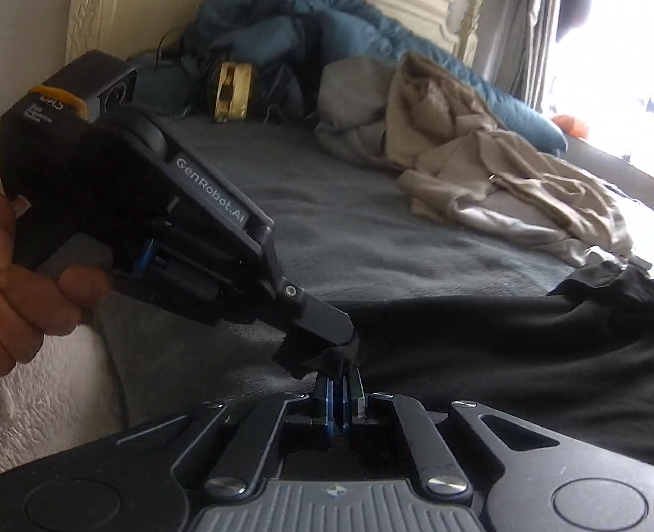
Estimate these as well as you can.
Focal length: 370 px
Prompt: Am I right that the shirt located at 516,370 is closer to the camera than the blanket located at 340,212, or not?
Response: Yes.

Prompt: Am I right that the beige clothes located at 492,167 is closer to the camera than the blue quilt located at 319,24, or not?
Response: Yes.

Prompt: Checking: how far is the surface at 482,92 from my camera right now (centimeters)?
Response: 107.9 cm, roughly.

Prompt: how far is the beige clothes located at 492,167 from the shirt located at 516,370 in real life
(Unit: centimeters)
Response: Around 41.9 cm, point to point.

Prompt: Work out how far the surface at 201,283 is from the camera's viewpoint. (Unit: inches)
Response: 6.2 in or so.

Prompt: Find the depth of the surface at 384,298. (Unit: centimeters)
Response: Approximately 26.8 cm.

